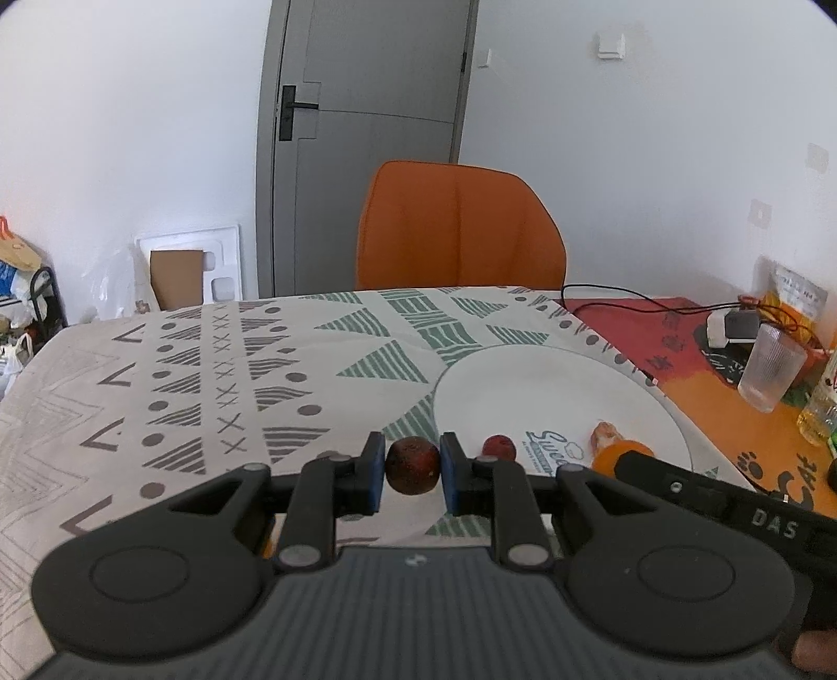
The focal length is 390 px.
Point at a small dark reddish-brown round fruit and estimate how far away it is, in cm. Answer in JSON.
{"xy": [412, 464], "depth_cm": 12.7}
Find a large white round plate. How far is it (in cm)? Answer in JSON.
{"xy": [550, 387], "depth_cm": 33.1}
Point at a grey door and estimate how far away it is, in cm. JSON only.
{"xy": [366, 131], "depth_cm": 143.7}
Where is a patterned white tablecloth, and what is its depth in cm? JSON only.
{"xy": [210, 377], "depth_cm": 31.2}
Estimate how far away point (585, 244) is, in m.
1.052
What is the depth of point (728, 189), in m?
0.590
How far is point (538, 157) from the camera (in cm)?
117.0
